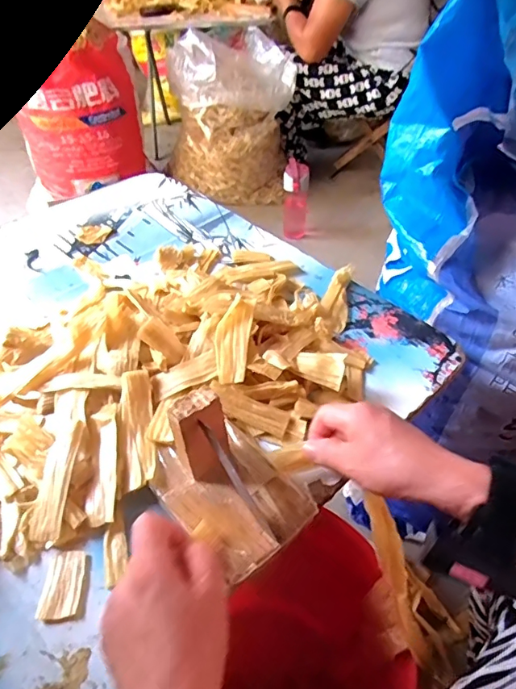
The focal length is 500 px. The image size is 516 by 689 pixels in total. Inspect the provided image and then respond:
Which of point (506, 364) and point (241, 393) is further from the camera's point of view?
point (506, 364)

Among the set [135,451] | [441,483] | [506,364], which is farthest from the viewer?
[506,364]

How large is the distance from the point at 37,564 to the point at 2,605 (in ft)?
0.106

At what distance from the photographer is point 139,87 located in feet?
6.168

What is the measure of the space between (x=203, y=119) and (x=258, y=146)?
169mm

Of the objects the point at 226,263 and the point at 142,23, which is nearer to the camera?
the point at 226,263

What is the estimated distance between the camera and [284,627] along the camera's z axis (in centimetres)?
74.3

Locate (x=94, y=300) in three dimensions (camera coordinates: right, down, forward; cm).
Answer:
(-18.5, -5.0, 56.8)

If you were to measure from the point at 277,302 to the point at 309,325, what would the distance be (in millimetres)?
57

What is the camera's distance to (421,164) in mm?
568

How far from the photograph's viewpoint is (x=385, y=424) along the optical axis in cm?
36.8

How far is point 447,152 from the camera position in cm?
55.3

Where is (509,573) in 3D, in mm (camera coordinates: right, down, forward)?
(171, 155, 341)

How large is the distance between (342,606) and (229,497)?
0.447 meters

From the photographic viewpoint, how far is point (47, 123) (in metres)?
1.276

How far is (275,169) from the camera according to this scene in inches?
60.37

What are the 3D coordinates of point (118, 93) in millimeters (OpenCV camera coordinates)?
(-366, -654, 1312)

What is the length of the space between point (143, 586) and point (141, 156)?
138.7cm

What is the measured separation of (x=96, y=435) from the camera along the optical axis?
42.2cm

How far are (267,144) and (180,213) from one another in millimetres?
847

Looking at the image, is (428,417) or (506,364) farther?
(428,417)

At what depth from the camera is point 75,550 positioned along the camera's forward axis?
1.229 ft

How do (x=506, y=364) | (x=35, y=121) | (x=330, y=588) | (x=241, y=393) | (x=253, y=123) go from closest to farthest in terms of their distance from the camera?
(x=241, y=393) → (x=506, y=364) → (x=330, y=588) → (x=35, y=121) → (x=253, y=123)
